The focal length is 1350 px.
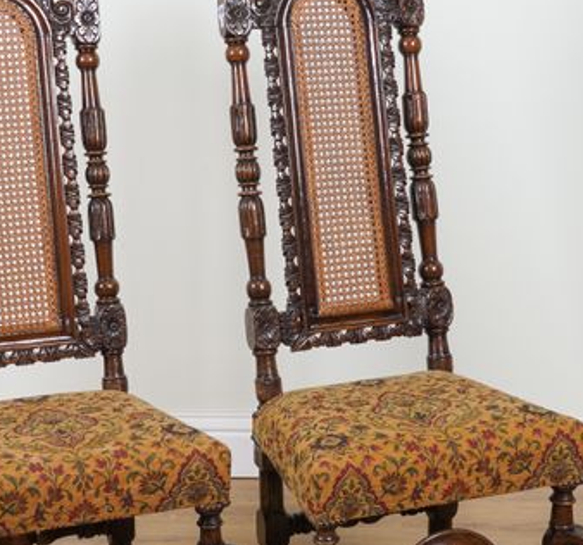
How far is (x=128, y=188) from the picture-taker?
3.53 metres

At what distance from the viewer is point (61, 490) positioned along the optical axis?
2.07 m

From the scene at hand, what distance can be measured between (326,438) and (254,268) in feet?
1.58

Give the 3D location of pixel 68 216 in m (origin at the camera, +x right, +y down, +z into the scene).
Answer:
(-0.43, -0.11, 2.58)

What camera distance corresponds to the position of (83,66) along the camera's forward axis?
258cm

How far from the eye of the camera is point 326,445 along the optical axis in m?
2.16

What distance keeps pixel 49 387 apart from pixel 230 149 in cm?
81

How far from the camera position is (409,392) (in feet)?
8.00

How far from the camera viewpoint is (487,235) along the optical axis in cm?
350

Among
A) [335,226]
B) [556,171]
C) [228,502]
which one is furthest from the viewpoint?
[556,171]

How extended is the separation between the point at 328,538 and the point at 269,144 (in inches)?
63.1

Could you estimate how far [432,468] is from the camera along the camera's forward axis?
2.15 metres

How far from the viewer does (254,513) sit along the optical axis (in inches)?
130

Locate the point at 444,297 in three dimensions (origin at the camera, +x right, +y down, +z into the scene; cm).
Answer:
(30, 5, 268)

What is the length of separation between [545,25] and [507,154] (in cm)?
33

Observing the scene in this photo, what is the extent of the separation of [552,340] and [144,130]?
3.90 ft

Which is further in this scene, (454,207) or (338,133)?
(454,207)

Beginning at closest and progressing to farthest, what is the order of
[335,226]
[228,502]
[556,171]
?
1. [228,502]
2. [335,226]
3. [556,171]

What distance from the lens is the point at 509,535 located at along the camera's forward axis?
3.10m

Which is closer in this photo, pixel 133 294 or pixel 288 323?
pixel 288 323

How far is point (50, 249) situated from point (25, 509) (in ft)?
2.18

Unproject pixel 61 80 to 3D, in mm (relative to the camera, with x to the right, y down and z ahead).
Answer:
(-441, -368, 2582)

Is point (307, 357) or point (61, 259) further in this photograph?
point (307, 357)
